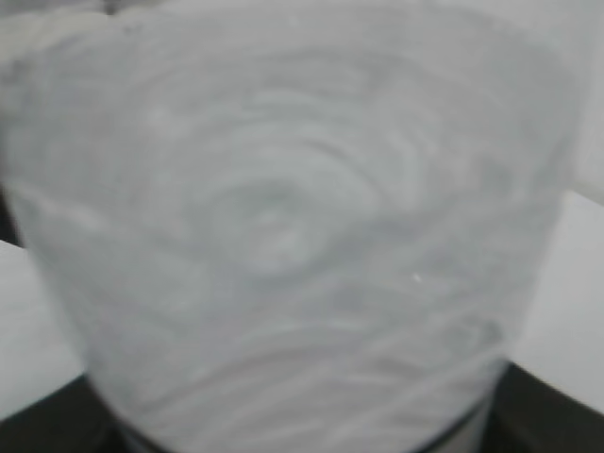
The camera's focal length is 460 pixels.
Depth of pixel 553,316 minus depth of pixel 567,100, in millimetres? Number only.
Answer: -88
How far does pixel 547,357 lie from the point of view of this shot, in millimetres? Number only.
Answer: 297
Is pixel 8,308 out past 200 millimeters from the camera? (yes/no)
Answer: yes
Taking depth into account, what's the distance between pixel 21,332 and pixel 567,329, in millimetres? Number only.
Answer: 374
